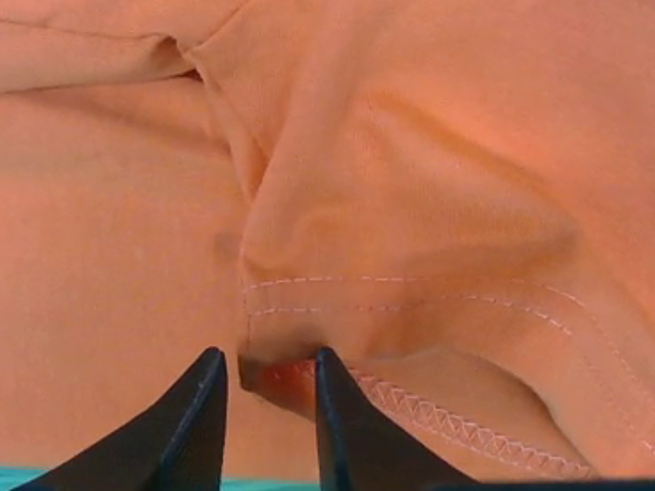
I wonder if the spot at pixel (x=54, y=427) is further away from the camera than the spot at pixel (x=559, y=161).
[A] No [B] Yes

[B] Yes

which one closer to camera, the spot at pixel (x=322, y=402) or the spot at pixel (x=13, y=300)?
[A] the spot at pixel (x=13, y=300) [B] the spot at pixel (x=322, y=402)

[B] the spot at pixel (x=322, y=402)

Guess how far the spot at pixel (x=218, y=304) is from the lens.
[A] 8.1 cm [B] 17.0 cm

[B] 17.0 cm

If you measured straight from the spot at pixel (x=218, y=304) to the spot at pixel (x=322, y=402) with a ruler, what would you get?
[A] 5.7 cm [B] 2.7 cm

[A] 5.7 cm

I need to know: is the spot at pixel (x=541, y=256) over 31 cm from the camera?
[A] No [B] Yes

[A] No

Could you check if the spot at pixel (x=229, y=140) is closer to the camera than 8 cm?
[A] Yes [B] No

[B] No

